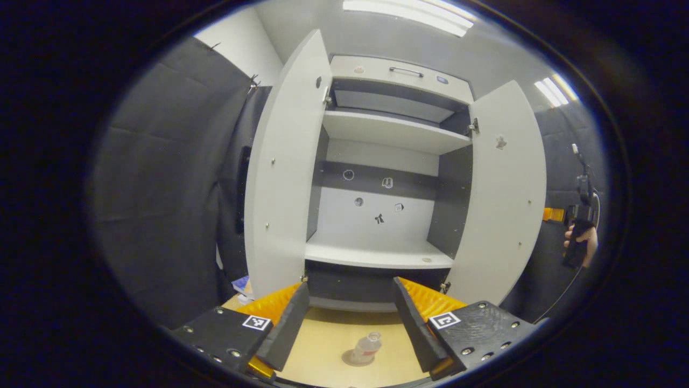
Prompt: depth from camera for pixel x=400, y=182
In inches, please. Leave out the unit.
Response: 29.1

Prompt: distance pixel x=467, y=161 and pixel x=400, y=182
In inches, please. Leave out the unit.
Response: 12.7

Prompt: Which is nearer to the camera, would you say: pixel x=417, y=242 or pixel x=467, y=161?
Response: pixel x=467, y=161

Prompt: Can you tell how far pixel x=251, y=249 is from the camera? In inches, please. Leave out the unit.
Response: 8.1

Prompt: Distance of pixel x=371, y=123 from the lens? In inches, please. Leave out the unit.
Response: 20.0

